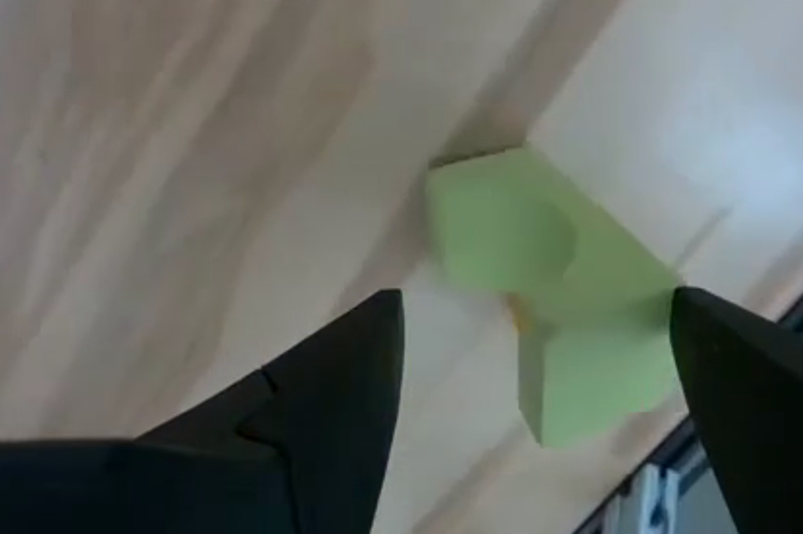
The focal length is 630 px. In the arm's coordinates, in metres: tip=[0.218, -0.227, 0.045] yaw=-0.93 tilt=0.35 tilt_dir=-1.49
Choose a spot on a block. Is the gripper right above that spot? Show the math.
Block: at (600, 269)
Where the gripper would land: (538, 318)
Error right in the picture ~ 0.015 m
Error up in the picture ~ 0.002 m
Picture right, in the arm's axes = (cos(yaw), sin(yaw)) = (cos(-0.93), sin(-0.93)) = (0.598, -0.802)
Picture up, in the arm's axes = (-sin(yaw), cos(yaw)) = (0.802, 0.598)
Move = error right * picture right + error up * picture up = 0.015 * (0.598, -0.802) + 0.002 * (0.802, 0.598) = (0.011, -0.011) m
Goal = tip + move = (0.218, -0.227) + (0.011, -0.011) = (0.229, -0.238) m
Distance to move = sqrt(0.011**2 + (-0.011)**2) = 0.016 m
Lined up (within 0.02 m)? 0.016 < 0.02, so yes
